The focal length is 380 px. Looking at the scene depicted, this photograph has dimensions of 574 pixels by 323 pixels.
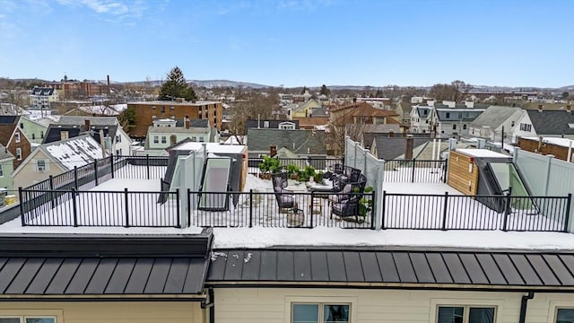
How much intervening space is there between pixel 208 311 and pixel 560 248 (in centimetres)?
633

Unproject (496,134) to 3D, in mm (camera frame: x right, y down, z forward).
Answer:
(24948, -3259, 45812)

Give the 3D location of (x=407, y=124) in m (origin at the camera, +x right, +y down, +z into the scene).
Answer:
(23.37, -7.21, 74.50)

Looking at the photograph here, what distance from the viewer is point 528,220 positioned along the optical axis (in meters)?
8.32

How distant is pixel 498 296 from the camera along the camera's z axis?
6.40 m

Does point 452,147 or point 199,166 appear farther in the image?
point 452,147

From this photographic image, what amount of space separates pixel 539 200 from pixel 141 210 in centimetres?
913

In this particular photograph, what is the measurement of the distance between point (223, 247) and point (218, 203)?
2.09 meters

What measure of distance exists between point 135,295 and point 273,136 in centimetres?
3045

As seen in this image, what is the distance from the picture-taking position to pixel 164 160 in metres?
13.2

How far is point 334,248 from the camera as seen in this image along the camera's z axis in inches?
267

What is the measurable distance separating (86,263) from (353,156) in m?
8.39

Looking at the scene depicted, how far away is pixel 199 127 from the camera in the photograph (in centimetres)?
4634

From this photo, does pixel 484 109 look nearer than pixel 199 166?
No

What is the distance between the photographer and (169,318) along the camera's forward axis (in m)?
6.31

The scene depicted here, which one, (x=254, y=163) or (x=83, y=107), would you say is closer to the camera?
(x=254, y=163)

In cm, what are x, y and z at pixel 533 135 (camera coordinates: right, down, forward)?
(2783, -299, 4347)

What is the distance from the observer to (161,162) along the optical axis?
43.2ft

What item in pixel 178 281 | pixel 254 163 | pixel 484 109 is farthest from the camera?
pixel 484 109

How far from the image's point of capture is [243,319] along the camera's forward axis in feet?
21.3

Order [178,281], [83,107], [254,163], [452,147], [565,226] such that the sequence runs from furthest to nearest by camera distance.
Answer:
1. [83,107]
2. [254,163]
3. [452,147]
4. [565,226]
5. [178,281]

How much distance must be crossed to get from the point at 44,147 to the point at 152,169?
2385cm

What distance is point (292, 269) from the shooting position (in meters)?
6.35
